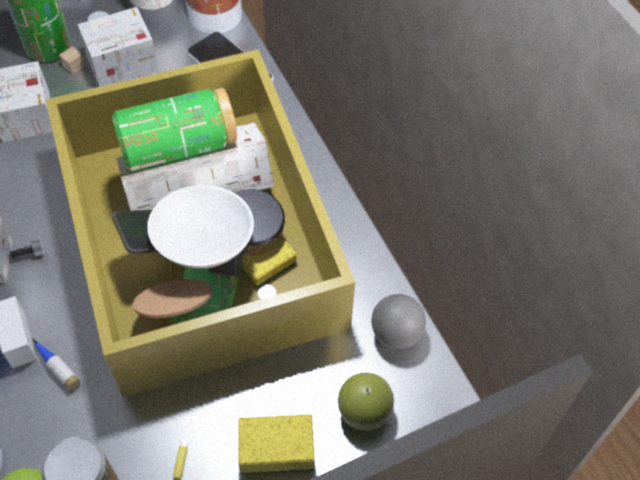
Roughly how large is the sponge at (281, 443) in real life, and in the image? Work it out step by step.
Physical size: about 8.7 cm
Endpoints: (238, 446), (313, 442)
Size in the image = sqrt((313 - 238)^2 + (446 - 442)^2) = 75 px
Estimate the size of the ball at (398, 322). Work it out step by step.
Physical size: about 6.7 cm
Endpoints: (398, 294), (398, 348)
Size in the image = 348 - 294 = 54 px
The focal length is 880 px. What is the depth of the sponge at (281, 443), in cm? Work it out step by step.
Depth = focal length * physical size / size in the image = 880 * 8.7 / 75 = 102.1 cm
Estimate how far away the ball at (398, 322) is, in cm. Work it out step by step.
Depth = focal length * physical size / size in the image = 880 * 6.7 / 54 = 109.2 cm
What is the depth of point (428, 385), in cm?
110.2
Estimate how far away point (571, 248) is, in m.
1.269
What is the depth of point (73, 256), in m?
1.199
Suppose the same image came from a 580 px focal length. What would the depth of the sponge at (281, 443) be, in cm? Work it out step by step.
Depth = focal length * physical size / size in the image = 580 * 8.7 / 75 = 67.3 cm
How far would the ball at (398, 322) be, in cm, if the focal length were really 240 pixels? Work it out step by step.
Depth = focal length * physical size / size in the image = 240 * 6.7 / 54 = 29.8 cm
